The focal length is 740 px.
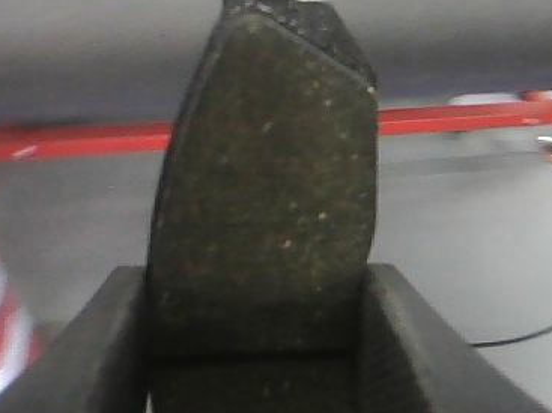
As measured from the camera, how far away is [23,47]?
1.750 feet

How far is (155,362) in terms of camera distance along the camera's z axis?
0.118 metres

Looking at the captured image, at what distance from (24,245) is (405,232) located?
2.461ft

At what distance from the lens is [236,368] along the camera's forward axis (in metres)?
0.120

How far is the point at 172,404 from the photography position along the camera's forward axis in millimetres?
121

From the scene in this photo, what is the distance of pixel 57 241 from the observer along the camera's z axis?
1426 millimetres

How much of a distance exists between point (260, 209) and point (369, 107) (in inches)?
0.89

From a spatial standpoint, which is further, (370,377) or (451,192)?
(451,192)

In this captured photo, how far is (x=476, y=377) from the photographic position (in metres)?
0.089

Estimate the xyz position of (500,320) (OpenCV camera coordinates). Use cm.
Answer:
(41.0, 20.7, 140.6)

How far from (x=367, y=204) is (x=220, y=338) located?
0.031 metres

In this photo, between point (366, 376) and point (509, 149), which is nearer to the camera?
point (366, 376)

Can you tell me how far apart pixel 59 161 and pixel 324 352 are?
151.8cm

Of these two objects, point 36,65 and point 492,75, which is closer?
point 36,65

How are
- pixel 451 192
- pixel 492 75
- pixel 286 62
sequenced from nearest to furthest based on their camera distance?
pixel 286 62
pixel 492 75
pixel 451 192

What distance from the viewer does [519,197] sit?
163.4 cm

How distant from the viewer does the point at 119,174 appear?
156.8cm

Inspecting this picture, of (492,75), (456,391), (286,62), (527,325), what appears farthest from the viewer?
(527,325)

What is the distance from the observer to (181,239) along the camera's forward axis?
0.112 metres

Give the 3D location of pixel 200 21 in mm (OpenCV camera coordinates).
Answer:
(-57, -140, 551)

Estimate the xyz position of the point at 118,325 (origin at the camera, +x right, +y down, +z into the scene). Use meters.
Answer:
(-0.021, 0.016, 0.099)

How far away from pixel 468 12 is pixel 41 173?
115.7cm

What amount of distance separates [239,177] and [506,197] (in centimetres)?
160.0
